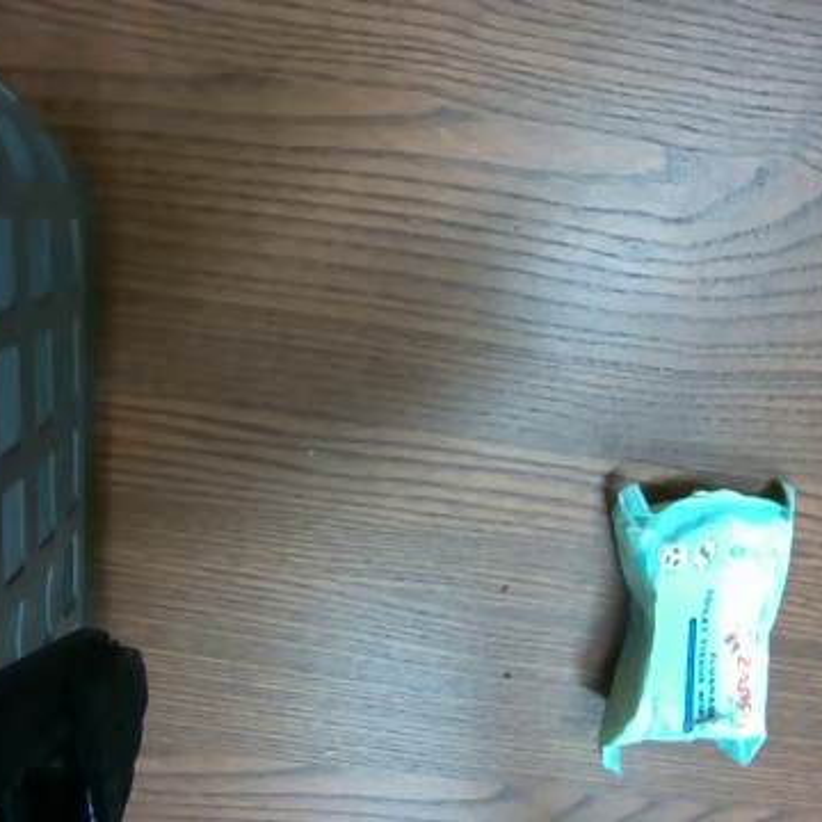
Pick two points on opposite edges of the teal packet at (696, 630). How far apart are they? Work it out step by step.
Actual size ≈ 10.1 cm
Opposite edges: (691, 738), (704, 492)
Apparent size = √((704 - 691)² + (738 - 492)²) = 246 px
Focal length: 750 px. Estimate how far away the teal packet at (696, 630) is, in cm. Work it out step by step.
Distance = focal length × actual size / apparent size = 750 × 10.1 / 246 = 30.8 cm
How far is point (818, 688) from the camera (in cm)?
33.5
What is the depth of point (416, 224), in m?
0.28
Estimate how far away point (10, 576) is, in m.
0.21
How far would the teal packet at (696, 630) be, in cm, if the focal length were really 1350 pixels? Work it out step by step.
Distance = focal length × actual size / apparent size = 1350 × 10.1 / 246 = 55.4 cm
